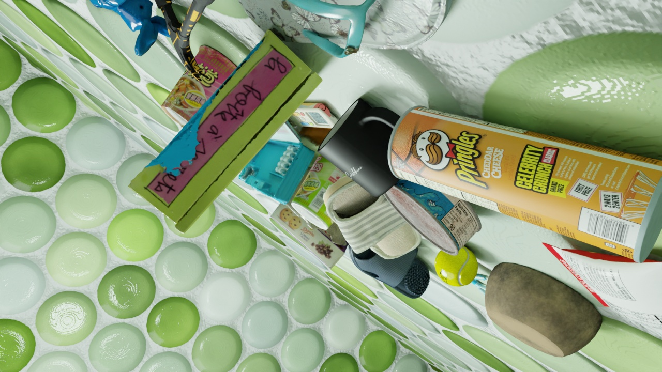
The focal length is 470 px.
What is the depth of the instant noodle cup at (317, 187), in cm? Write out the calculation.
Opposite edges: (337, 168), (306, 221)
Actual span ≈ 9.5 cm
Apparent span = sqrt((337 - 306)^2 + (221 - 168)^2) = 61 px
Distance = focal length * actual span / apparent span = 470 * 9.5 / 61 = 73.2 cm
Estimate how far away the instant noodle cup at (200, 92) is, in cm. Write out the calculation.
Opposite edges: (221, 53), (167, 115)
Actual span ≈ 12.4 cm
Apparent span = sqrt((221 - 167)^2 + (115 - 53)^2) = 82 px
Distance = focal length * actual span / apparent span = 470 * 12.4 / 82 = 71.1 cm
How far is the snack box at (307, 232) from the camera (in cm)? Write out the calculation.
Opposite edges: (276, 208), (338, 261)
Actual span ≈ 15.4 cm
Apparent span = sqrt((338 - 276)^2 + (261 - 208)^2) = 82 px
Distance = focal length * actual span / apparent span = 470 * 15.4 / 82 = 88.3 cm
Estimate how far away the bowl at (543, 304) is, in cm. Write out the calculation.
Opposite edges: (487, 280), (595, 335)
Actual span ≈ 18.0 cm
Apparent span = sqrt((595 - 487)^2 + (335 - 280)^2) = 121 px
Distance = focal length * actual span / apparent span = 470 * 18.0 / 121 = 69.9 cm
